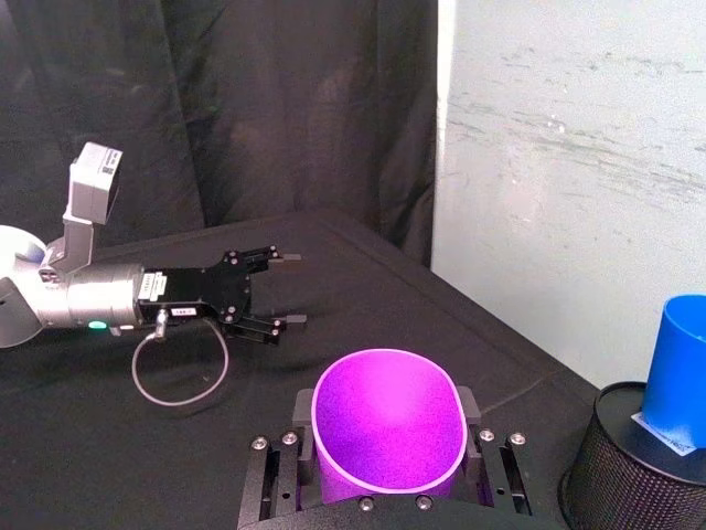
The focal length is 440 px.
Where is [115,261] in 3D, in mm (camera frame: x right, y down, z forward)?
(-391, -8, 714)

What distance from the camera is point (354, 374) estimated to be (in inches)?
6.40

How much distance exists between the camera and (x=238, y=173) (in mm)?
831

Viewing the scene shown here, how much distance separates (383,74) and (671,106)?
0.491 meters

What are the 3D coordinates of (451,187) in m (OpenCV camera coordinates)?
(0.234, -0.185, 1.020)

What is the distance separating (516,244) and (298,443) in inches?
32.13

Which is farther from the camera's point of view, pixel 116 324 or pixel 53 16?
pixel 53 16

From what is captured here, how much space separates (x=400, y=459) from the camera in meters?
0.167

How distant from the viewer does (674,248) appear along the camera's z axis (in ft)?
1.958

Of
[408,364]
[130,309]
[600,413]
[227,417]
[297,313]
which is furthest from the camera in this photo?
[297,313]

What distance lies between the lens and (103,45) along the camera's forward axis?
2.100 ft

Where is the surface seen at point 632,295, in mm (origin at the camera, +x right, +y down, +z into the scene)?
(434, 46, 667)

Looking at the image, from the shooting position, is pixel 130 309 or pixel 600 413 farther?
pixel 130 309

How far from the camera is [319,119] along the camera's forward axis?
33.05 inches

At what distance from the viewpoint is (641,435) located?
0.278m

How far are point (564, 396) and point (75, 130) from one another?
765 mm

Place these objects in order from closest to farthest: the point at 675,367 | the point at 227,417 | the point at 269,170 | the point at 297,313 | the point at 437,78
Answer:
the point at 675,367
the point at 227,417
the point at 297,313
the point at 269,170
the point at 437,78

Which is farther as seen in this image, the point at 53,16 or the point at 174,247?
the point at 174,247

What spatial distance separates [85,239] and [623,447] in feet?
1.303

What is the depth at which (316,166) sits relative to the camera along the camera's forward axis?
88.1cm

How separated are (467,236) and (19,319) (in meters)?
0.853

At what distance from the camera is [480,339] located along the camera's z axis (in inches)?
20.50

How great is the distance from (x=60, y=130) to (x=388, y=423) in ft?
2.383
